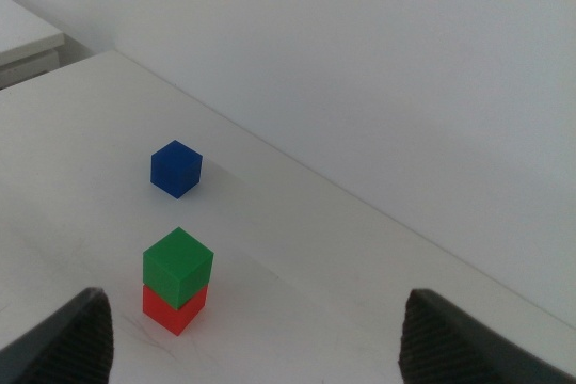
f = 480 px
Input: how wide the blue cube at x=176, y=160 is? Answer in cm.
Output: 7.4
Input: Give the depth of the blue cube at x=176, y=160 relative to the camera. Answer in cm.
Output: 64.3
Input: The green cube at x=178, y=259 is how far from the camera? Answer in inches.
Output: 18.4
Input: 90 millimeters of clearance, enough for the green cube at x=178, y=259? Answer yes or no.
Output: yes
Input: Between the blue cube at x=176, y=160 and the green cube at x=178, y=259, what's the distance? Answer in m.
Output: 0.207
